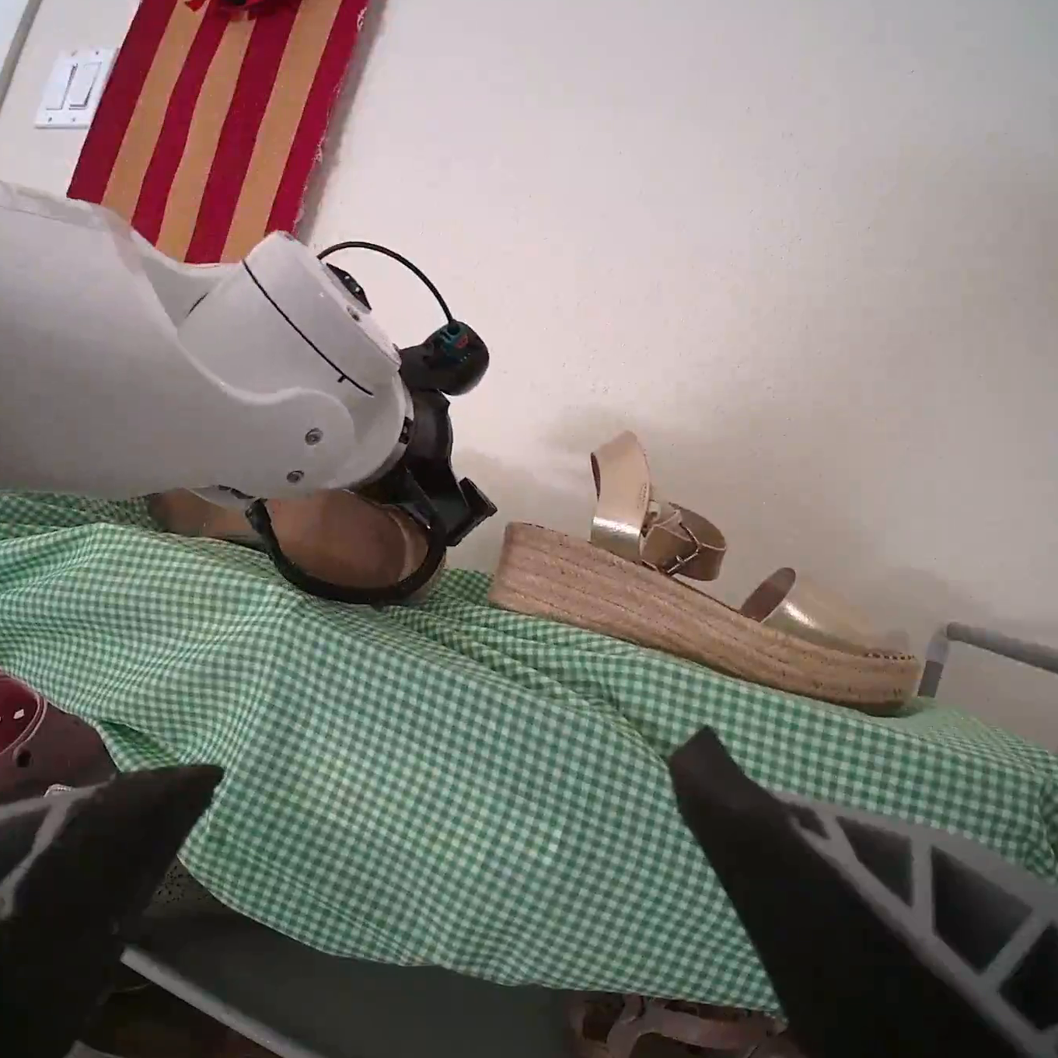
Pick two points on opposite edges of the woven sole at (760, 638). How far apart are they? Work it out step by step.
True size ≈ 24.8 cm
Edge pixels: (500, 560), (916, 685)
Size in the image = √((916 - 500)² + (685 - 560)²) = 434 px
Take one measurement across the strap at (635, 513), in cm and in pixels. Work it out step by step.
True size ≈ 8.9 cm
Edge pixels: (591, 464), (695, 580)
Size in the image = √((695 - 591)² + (580 - 464)²) = 156 px
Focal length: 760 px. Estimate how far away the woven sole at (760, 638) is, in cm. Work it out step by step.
Distance from the camera = focal length × true size / size in the image = 760 × 24.8 / 434 = 43.4 cm
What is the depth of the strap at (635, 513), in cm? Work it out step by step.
Distance from the camera = focal length × true size / size in the image = 760 × 8.9 / 156 = 43.4 cm
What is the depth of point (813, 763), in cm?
31.0
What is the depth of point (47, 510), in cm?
48.2
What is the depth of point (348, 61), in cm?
75.8
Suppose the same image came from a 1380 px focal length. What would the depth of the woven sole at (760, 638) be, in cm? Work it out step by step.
Distance from the camera = focal length × true size / size in the image = 1380 × 24.8 / 434 = 78.9 cm
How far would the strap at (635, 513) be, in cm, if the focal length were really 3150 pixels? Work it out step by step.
Distance from the camera = focal length × true size / size in the image = 3150 × 8.9 / 156 = 179.7 cm
